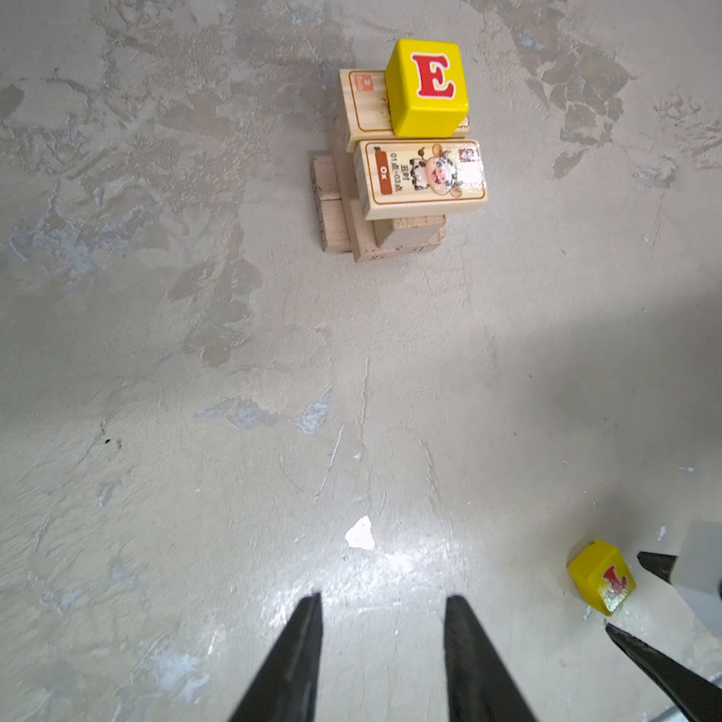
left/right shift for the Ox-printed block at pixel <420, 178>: Right by 1.9 cm.
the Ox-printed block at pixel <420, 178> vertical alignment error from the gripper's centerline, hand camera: Up by 6.9 cm.
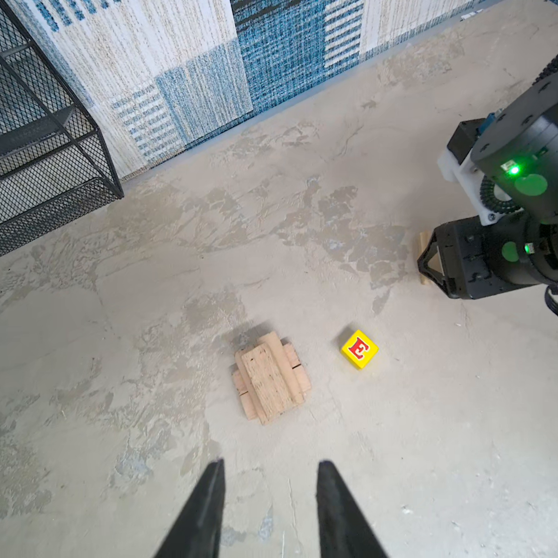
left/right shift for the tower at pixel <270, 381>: Right by 0.2 cm.
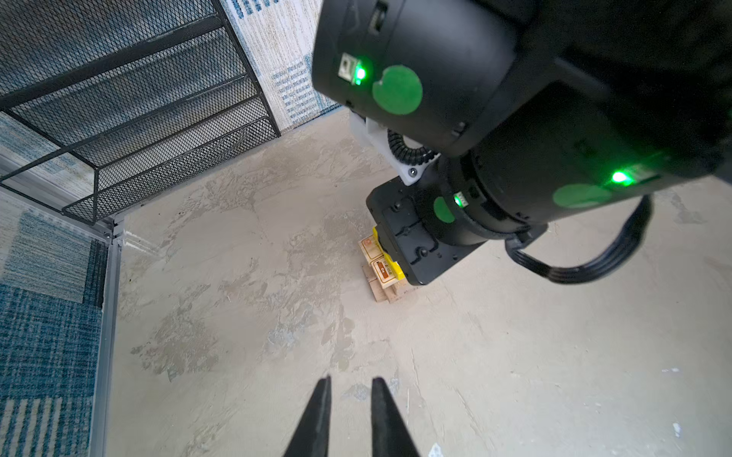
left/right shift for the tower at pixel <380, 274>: Right by 3.5 cm.
